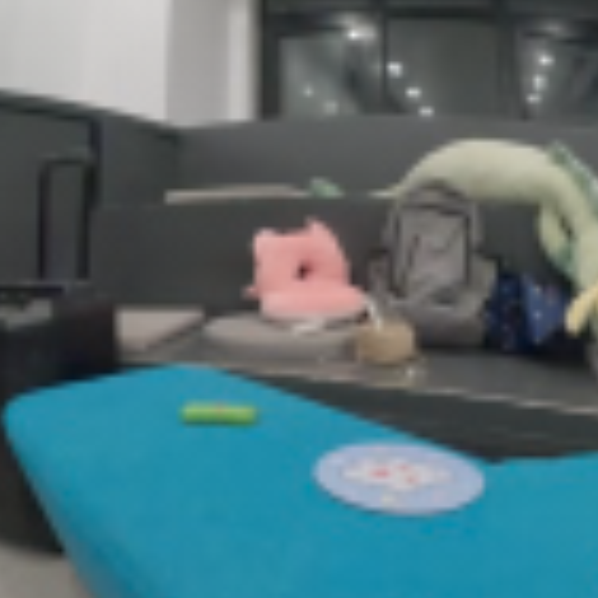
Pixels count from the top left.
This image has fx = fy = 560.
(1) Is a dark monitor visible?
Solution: No.
(2) Locate a small round pale disc and estimate the distance from the camera (meters).
Solution: column 397, row 473, 0.633m
(3) Depth to the spot at column 213, row 314, please. [meters]
Solution: 1.815
(4) Locate a dark suitcase with one point.
Solution: column 28, row 365
(5) Locate a teal table and estimate the distance from the camera (meters).
Solution: column 333, row 588, 0.403m
(6) camera to the spot at column 505, row 225 distance pls
[meters]
Solution: 1.507
